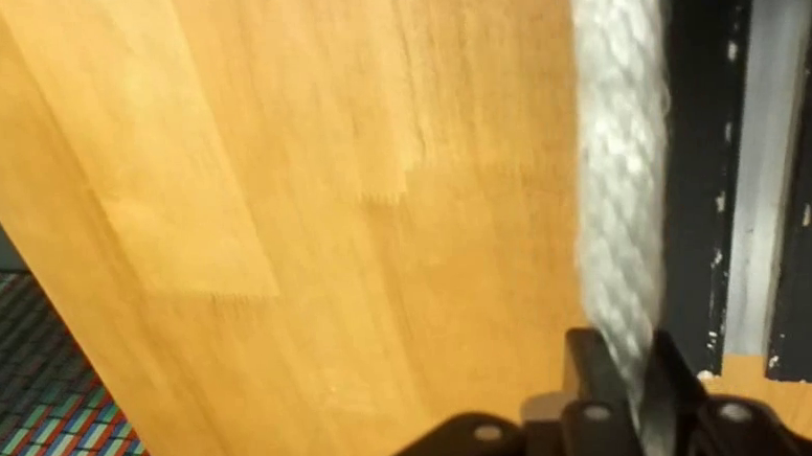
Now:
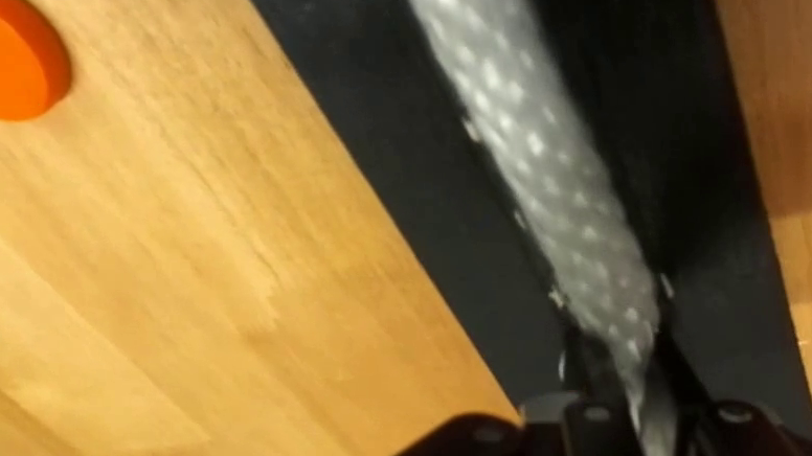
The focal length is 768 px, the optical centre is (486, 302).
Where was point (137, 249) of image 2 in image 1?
[311, 97]
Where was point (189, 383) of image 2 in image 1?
[288, 235]
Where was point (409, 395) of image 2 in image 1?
[484, 294]
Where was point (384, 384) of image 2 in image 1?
[467, 278]
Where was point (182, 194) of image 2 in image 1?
[381, 58]
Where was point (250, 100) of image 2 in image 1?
out of view
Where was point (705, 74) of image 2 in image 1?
out of view
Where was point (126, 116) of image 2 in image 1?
out of view
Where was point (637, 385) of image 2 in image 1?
on the gripper
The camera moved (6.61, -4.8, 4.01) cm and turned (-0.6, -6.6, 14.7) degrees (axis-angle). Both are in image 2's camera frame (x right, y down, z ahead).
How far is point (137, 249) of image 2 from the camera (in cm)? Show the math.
Match in image 1: (311, 97)
Lens distortion: small
With the camera's turn undone = (311, 97) rotated by (0.6, 6.6, -14.7) degrees = (355, 132)
Parallax in x = 355 − 137 = 218 px
Pixels from centre = 355 − 486 = -131 px
Depth = (focal length × move right − pixels from centre × move ahead) ÷ parallax = (768 × 6.61 − (-131) × 4.01) ÷ 218 = (5076.48 − (-525.31)) ÷ 218 = 5601.79 ÷ 218 = 25.7 cm
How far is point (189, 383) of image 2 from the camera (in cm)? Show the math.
Match in image 1: (288, 235)
Lens distortion: small
With the camera's turn undone = (288, 235) rotated by (0.6, 6.6, -14.7) degrees = (368, 269)
Parallax in x = 368 − 189 = 179 px
Pixels from centre = 368 − 486 = -118 px
Depth = (focal length × move right − pixels from centre × move ahead) ÷ parallax = (768 × 6.61 − (-118) × 4.01) ÷ 179 = (5076.48 − (-473.18)) ÷ 179 = 5549.66 ÷ 179 = 31.0 cm
